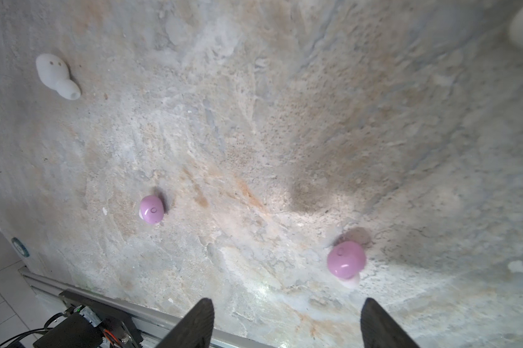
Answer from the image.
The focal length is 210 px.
**Question:** how much to nudge the hand left or right for the white earbud @ x=57, y=76
**Answer:** 15.7 cm to the left, more or less.

**Question:** To grab the lilac earbud @ x=346, y=259, do I steer left or right?
**Answer:** Going by the photo, right.

**Question:** In the image seen by the wrist camera, must the arm shift upward or downward to aim at the white earbud @ x=57, y=76?
**Answer:** Nudge it up.

